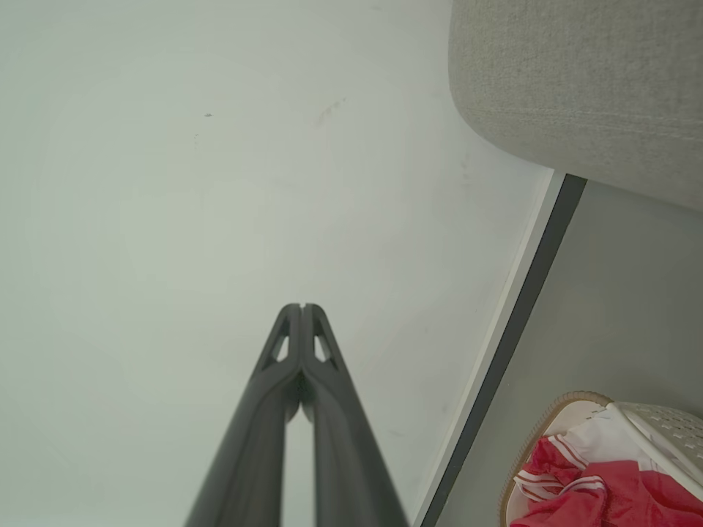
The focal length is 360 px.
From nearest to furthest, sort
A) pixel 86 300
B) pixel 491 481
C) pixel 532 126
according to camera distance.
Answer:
pixel 532 126 < pixel 86 300 < pixel 491 481

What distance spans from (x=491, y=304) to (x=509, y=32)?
507mm

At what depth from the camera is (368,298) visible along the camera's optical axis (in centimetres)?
63.7

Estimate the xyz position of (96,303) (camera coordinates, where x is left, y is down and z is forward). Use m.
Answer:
(0.431, 0.065, 0.543)

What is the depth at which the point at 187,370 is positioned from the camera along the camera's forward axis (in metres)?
0.63

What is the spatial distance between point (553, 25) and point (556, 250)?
1.672 ft

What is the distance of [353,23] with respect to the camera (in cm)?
47.5

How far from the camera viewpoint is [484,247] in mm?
642

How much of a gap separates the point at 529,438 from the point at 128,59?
71.5 centimetres

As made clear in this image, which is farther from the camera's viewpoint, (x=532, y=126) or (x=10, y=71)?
(x=10, y=71)

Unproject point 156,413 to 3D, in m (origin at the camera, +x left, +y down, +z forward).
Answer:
(0.394, 0.302, 0.649)

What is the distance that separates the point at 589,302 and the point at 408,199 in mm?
332

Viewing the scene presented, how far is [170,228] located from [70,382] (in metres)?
0.38

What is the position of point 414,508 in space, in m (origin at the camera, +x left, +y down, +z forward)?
(-0.164, 0.630, 0.880)

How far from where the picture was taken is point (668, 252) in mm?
493

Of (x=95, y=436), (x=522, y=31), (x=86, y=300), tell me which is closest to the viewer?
(x=522, y=31)

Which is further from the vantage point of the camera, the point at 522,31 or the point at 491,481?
the point at 491,481

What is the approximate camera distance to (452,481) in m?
0.88

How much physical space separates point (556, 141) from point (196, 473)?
0.88 meters

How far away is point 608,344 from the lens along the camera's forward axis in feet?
1.83

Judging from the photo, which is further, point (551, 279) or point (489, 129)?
point (551, 279)

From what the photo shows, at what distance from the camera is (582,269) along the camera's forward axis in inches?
24.30

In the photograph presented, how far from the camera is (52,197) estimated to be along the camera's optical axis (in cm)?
47.1
